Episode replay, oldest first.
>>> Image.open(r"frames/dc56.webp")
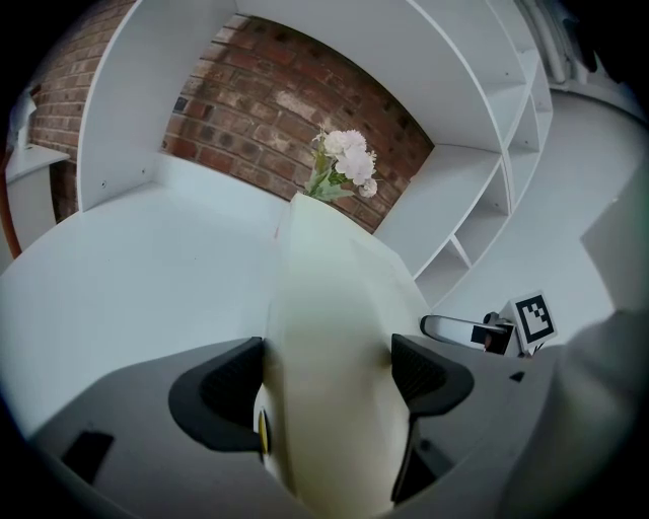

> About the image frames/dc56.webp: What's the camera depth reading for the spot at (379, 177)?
0.489 metres
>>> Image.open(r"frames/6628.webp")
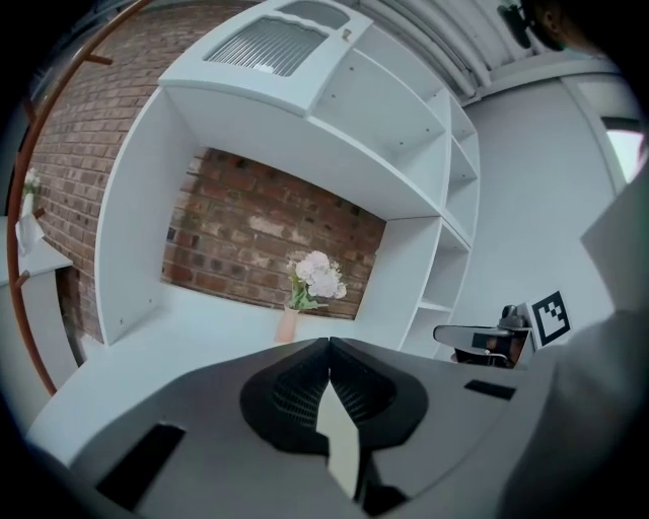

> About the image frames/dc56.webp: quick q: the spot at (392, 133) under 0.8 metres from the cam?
Yes
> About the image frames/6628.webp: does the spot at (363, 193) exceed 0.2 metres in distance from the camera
Yes
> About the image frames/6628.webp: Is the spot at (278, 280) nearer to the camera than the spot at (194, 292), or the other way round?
The spot at (194, 292)
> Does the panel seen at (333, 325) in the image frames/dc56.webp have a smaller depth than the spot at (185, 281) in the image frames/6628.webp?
Yes
